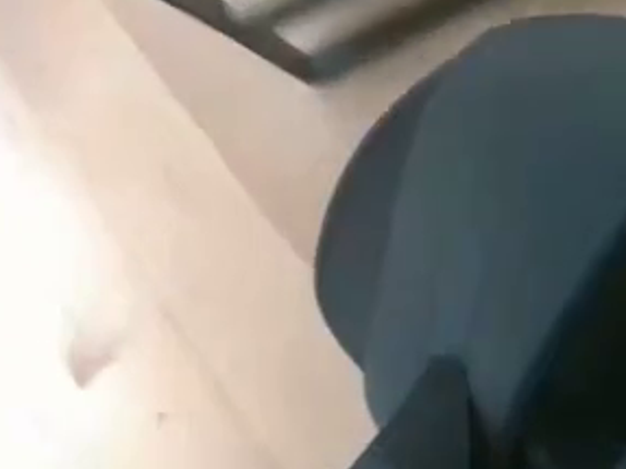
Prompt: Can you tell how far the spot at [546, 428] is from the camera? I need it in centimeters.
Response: Around 7.5cm.

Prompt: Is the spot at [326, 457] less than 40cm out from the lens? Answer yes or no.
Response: Yes.

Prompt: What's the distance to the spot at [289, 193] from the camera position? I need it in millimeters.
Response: Around 227mm.

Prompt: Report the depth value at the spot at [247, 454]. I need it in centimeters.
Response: Around 22.5cm.

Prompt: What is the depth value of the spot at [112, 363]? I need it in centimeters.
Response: Around 25.5cm.

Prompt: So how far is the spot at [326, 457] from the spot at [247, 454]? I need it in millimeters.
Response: Around 28mm.

